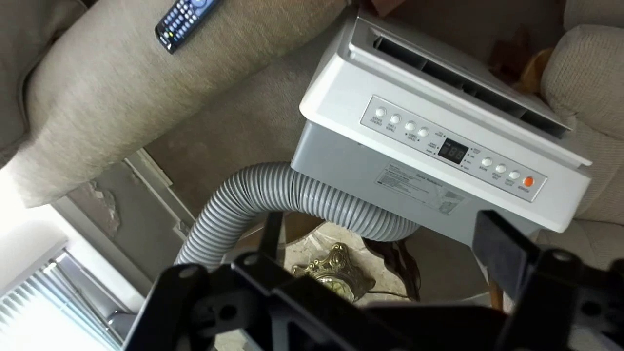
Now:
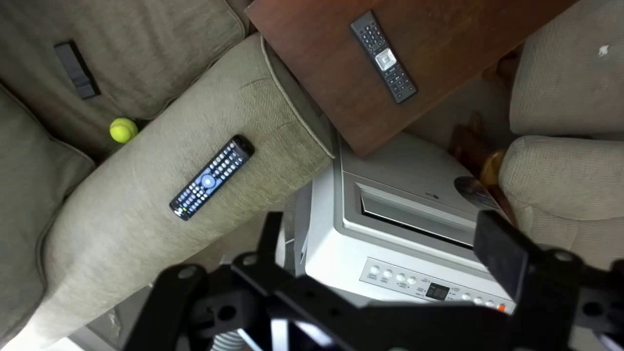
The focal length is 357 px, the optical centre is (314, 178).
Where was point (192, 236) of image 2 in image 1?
[181, 81]
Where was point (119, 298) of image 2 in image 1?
[104, 157]
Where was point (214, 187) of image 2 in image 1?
[205, 8]
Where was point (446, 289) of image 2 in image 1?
[464, 149]
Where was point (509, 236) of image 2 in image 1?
on the gripper
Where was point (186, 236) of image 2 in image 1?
[175, 80]
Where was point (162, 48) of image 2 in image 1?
out of view
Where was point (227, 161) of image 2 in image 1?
out of view
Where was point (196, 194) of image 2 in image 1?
[184, 14]
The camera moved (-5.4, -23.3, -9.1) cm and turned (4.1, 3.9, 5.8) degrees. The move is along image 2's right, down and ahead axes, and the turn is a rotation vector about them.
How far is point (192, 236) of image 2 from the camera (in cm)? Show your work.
Same point in image 1: (181, 81)
Lens distortion: small
With the camera's turn undone = (181, 81) rotated by (-4.1, -3.9, -5.8) degrees = (147, 121)
Parallax in y = 121 - 236 = -115 px
Pixels from centre = 121 - 178 = -57 px
Depth = (focal length * move down - pixels from centre * move ahead) / parallax = (357 * (-23.3) - (-57) * (-9.1)) / (-115) = (-8318.1 - 518.7) / (-115) = -8836.8 / (-115) = 76.8 cm
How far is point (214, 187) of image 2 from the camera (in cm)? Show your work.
Same point in image 1: (205, 8)
Lens distortion: small
With the camera's turn undone = (205, 8) rotated by (-4.1, -3.9, -5.8) degrees = (166, 47)
Parallax in y = 47 - 187 = -140 px
Pixels from centre = 47 - 178 = -131 px
Depth = (focal length * move down - pixels from centre * move ahead) / parallax = (357 * (-23.3) - (-131) * (-9.1)) / (-140) = (-8318.1 - 1192.1) / (-140) = -9510.2 / (-140) = 67.9 cm
